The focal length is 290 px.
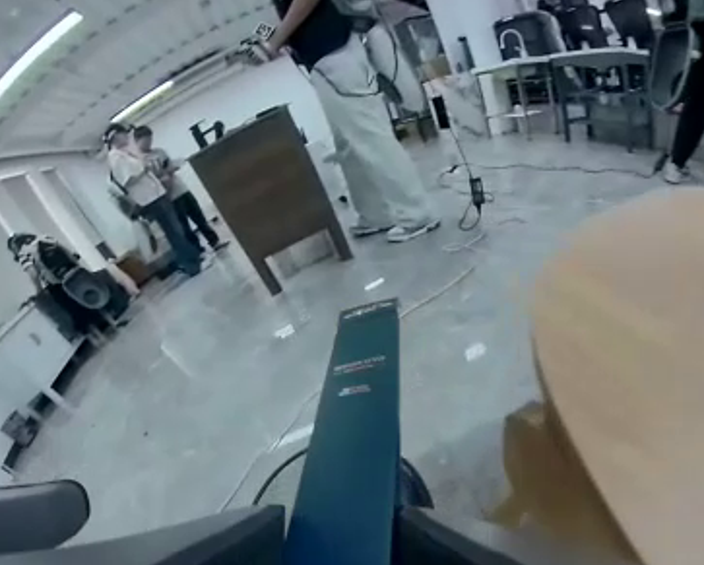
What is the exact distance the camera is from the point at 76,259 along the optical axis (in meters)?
2.193

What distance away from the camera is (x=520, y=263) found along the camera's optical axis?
0.995 metres

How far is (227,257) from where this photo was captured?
261.9 cm

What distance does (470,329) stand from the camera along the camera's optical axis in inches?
31.63

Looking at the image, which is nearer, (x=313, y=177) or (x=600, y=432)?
(x=600, y=432)

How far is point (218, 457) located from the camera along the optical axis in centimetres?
69.1

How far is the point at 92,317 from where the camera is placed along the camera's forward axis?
2283mm

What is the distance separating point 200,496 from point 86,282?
266.1cm

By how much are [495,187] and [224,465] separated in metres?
1.947

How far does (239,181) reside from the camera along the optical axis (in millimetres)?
1223

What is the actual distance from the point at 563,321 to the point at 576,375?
0.138 feet

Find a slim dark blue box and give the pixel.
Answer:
(348, 488)

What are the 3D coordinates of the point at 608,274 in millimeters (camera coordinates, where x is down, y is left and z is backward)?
(-16, -178, -175)

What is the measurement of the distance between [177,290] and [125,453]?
1847mm

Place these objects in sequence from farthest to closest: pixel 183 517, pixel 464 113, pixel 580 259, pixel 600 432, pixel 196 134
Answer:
pixel 464 113 → pixel 196 134 → pixel 183 517 → pixel 580 259 → pixel 600 432

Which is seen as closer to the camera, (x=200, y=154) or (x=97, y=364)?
(x=200, y=154)

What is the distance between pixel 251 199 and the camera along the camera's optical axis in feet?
4.143

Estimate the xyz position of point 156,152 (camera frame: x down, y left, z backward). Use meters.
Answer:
(-1.380, 1.868, -2.617)
